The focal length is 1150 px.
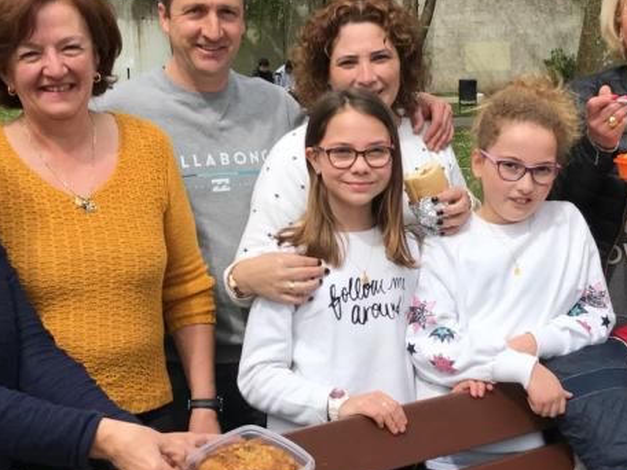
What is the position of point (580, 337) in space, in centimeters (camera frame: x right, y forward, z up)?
(70, 301, -27)

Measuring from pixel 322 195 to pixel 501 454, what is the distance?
84cm

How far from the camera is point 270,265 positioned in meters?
2.86

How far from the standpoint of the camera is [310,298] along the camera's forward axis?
2905 millimetres

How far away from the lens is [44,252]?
266 cm

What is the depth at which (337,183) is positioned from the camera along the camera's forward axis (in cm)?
293

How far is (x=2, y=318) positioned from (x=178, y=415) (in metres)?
0.84

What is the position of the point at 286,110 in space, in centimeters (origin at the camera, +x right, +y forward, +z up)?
(-8, 356, 38)

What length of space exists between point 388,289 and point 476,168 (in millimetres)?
450

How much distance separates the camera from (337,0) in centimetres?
335

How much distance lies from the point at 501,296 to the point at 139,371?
951mm

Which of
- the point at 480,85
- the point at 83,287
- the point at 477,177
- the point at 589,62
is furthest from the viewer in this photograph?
the point at 480,85

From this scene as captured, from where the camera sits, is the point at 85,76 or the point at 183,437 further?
the point at 85,76

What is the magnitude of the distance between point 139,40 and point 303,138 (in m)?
33.0

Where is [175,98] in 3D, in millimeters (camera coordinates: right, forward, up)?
(-399, 3360, 396)

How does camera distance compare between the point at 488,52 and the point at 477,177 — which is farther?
the point at 488,52

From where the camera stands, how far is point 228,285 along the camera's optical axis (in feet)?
9.85

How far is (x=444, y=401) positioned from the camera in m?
2.84

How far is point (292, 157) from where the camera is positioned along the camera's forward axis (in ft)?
10.2

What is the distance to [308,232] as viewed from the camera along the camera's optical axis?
296 centimetres

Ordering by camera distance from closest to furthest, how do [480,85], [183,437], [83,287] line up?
1. [183,437]
2. [83,287]
3. [480,85]

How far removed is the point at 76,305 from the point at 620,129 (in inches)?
63.8

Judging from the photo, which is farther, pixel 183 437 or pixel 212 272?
pixel 212 272
